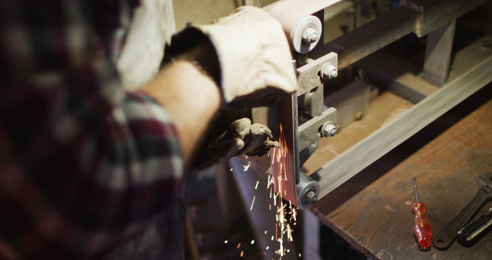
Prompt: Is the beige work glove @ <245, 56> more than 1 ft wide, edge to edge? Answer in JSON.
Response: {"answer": false}

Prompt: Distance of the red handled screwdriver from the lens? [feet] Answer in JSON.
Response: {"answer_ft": 4.6}

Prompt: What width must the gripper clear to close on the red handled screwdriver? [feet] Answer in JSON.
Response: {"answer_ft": 0.1}

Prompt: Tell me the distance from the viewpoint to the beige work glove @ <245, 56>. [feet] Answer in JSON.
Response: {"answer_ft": 3.5}

